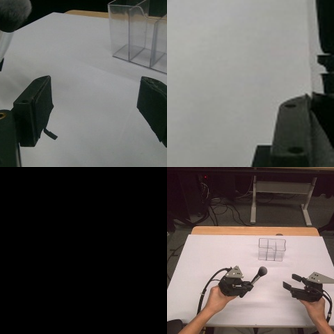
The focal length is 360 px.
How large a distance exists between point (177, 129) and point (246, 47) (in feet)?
0.223

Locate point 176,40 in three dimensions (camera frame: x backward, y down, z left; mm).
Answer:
(-235, -26, 44)

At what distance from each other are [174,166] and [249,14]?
11.4 cm

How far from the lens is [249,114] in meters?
0.205

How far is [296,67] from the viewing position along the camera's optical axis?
0.224m

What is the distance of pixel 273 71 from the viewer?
0.222 m

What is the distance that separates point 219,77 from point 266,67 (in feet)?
0.094

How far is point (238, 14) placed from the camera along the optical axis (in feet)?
0.816

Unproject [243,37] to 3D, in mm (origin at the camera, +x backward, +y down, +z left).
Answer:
(-237, -29, 4)

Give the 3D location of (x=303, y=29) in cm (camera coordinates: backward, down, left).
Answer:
(-24.3, -3.6, -3.6)

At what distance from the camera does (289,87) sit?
216 mm

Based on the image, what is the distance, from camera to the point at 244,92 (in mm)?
213

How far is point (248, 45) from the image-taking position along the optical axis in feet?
0.765

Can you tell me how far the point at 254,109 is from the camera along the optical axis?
0.207 metres

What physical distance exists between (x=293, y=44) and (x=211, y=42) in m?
0.051

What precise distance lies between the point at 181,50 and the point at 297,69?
0.072 metres

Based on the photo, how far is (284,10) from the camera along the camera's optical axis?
0.827 ft
